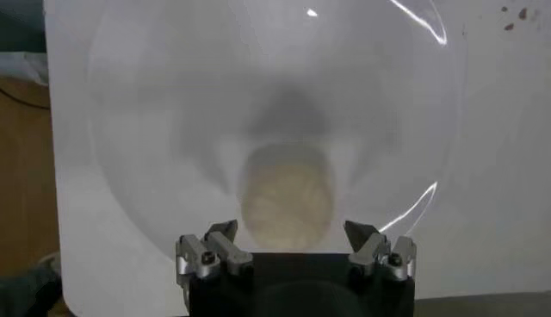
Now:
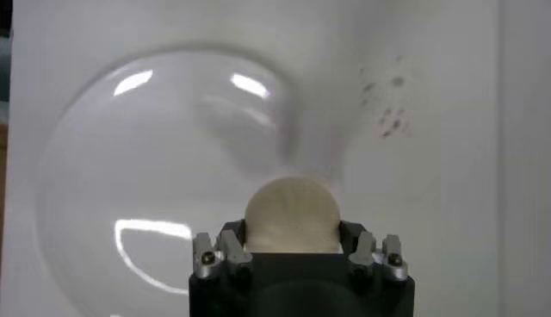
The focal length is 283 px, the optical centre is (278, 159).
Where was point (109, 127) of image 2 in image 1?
[166, 23]
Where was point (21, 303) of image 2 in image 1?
[83, 238]
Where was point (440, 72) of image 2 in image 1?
out of view
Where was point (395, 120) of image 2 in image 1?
[522, 9]
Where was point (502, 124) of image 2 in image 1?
out of view
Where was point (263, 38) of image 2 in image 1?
out of view
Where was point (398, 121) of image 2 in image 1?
[525, 10]
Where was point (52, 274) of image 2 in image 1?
[113, 206]
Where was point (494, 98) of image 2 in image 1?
out of view
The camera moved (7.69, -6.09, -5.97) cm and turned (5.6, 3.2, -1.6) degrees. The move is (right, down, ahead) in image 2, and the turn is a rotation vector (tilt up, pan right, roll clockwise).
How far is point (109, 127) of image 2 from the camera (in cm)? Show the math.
Same point in image 1: (166, 23)
Lens distortion: small
With the camera's turn undone = (166, 23) rotated by (-5.6, -3.2, 1.6) degrees = (156, 50)
Disparity in y = 50 - 127 = -77 px
Pixels from centre = 50 - 159 = -109 px
Depth = (focal length * move down - pixels from centre * move ahead) / disparity = (283 * (-6.09) - (-109) * (-5.97)) / (-77) = (-1723.47 - 650.73) / (-77) = -2374.2 / (-77) = 30.8 cm
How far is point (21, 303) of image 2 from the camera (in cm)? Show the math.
Same point in image 1: (83, 238)
Lens distortion: small
With the camera's turn undone = (83, 238) rotated by (-5.6, -3.2, 1.6) degrees = (49, 267)
Disparity in y = 267 - 303 = -36 px
Pixels from centre = 267 - 159 = 108 px
Depth = (focal length * move down - pixels from centre * move ahead) / disparity = (283 * (-6.09) - 108 * (-5.97)) / (-36) = (-1723.47 - (-644.76)) / (-36) = -1078.71 / (-36) = 30.0 cm
